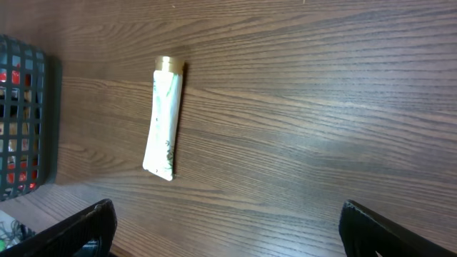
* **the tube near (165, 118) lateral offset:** 4.2 in left
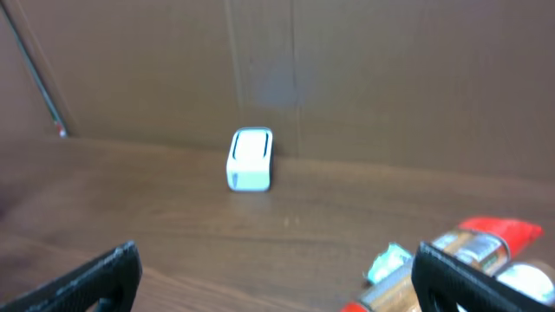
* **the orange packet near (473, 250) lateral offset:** 9.3 in right
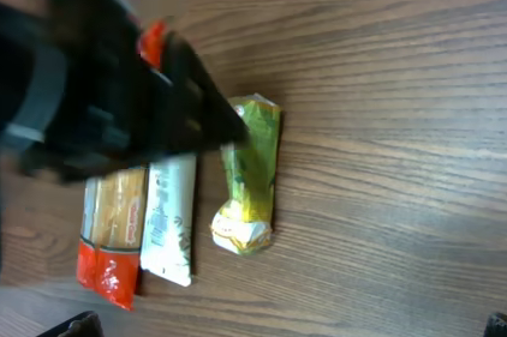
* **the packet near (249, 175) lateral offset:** 1.5 in left
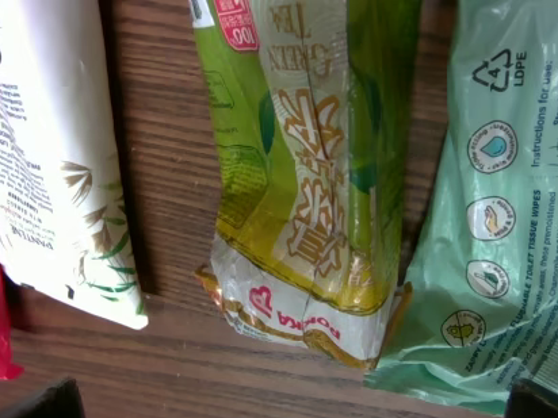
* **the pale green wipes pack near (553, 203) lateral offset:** 2.5 in right
